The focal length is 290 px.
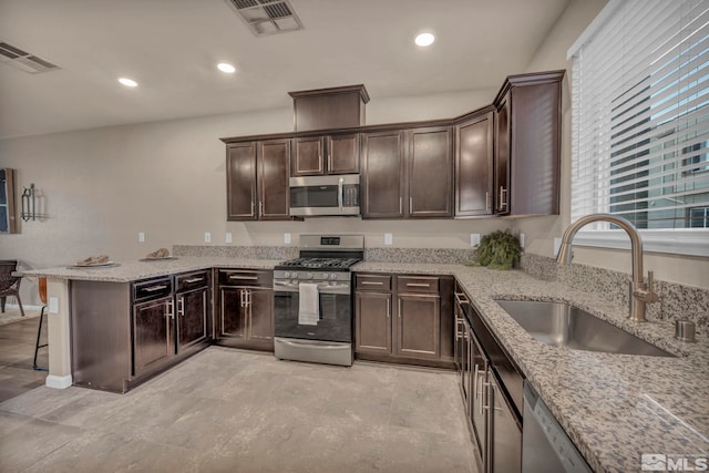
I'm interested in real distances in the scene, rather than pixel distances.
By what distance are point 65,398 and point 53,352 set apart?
17.1 inches

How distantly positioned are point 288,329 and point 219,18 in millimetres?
2637

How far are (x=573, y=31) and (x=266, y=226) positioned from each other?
11.1 feet

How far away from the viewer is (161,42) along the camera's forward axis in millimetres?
2361

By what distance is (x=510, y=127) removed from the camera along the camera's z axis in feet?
6.79

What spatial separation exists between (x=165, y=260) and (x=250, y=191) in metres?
1.29

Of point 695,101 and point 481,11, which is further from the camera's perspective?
point 481,11

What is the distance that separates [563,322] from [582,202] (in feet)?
2.69

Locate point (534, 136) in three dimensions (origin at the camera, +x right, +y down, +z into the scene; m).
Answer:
(1.27, -0.70, 2.05)

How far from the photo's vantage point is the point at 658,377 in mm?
761

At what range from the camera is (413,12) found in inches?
79.6

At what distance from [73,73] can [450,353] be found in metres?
4.47

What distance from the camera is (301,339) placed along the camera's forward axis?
2.87 metres

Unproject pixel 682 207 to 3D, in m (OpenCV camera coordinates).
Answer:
(1.28, -0.11, 1.13)

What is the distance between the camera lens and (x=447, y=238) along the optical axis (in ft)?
10.6

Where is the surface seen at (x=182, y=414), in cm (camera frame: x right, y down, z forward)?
(-123, 127, 207)

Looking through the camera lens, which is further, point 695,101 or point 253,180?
point 253,180

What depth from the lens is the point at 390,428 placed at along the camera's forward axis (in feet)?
6.35

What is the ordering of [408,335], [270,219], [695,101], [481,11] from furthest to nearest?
[270,219]
[408,335]
[481,11]
[695,101]

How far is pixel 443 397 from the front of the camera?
7.48 feet

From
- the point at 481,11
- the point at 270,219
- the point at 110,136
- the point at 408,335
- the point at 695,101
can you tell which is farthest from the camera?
the point at 110,136

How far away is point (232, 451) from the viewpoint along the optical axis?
5.67 feet
